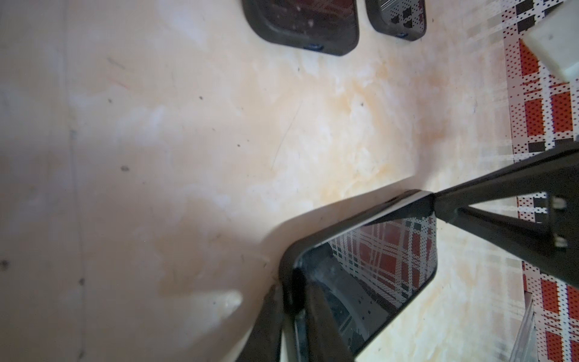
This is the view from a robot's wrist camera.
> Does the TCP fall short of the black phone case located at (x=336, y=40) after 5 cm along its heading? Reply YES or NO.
YES
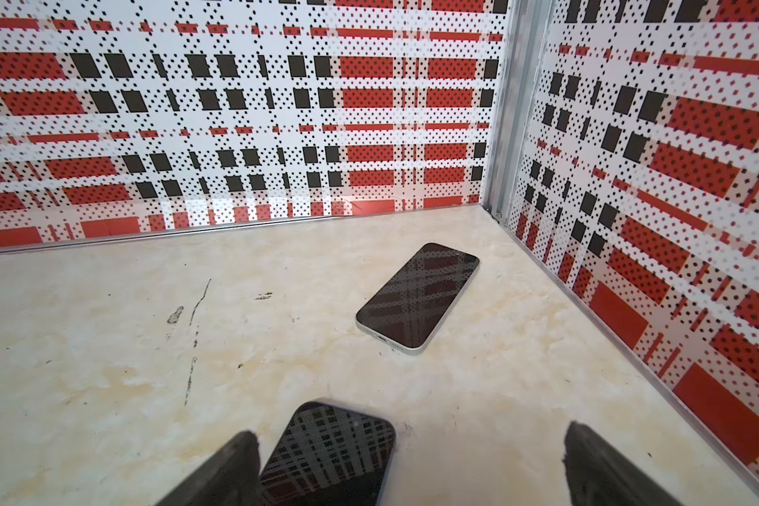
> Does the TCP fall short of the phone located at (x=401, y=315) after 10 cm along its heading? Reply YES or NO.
YES
